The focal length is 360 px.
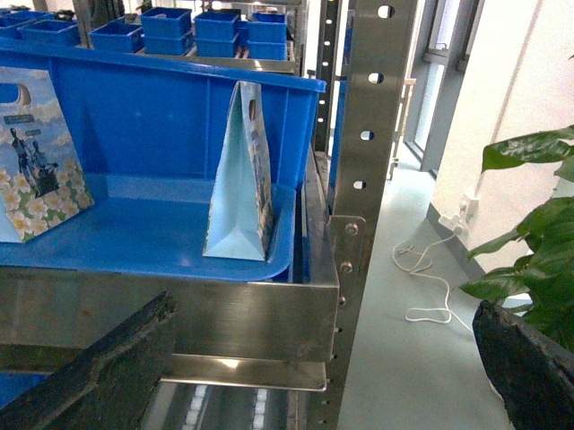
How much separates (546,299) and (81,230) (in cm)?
94.6

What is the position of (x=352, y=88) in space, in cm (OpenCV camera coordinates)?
(5.1, -11.7, 31.2)

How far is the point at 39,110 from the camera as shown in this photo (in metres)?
0.370

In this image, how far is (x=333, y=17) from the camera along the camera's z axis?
84.0 cm

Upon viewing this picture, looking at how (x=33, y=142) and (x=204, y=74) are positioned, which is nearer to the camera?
(x=33, y=142)

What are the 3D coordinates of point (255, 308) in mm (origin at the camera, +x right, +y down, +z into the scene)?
(-29, 65, 270)

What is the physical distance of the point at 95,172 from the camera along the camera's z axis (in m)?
0.487

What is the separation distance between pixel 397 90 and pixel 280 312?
21.2 centimetres

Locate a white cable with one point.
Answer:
[430, 276]

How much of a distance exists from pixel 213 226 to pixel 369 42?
203 mm

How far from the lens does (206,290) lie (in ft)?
0.861

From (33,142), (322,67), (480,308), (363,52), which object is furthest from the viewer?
(322,67)

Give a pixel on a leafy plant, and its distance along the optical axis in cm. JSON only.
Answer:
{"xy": [538, 225], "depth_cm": 86.9}

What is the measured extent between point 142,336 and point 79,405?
19 millimetres

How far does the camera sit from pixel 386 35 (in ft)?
0.950

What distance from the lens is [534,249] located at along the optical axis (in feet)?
2.947

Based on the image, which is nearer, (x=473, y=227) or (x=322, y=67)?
(x=322, y=67)

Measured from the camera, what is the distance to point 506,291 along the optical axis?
91.4cm

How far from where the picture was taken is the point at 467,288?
39.78 inches
